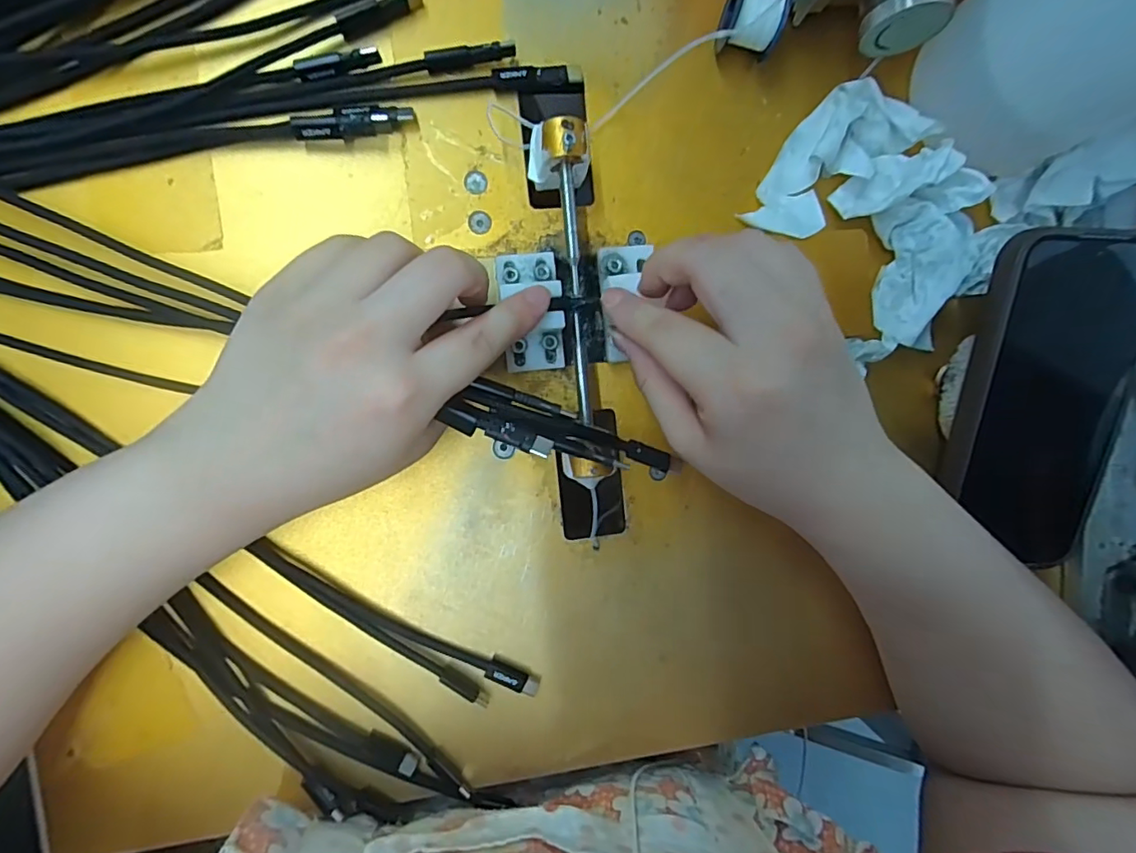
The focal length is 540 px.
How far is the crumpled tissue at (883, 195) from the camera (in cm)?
25.5
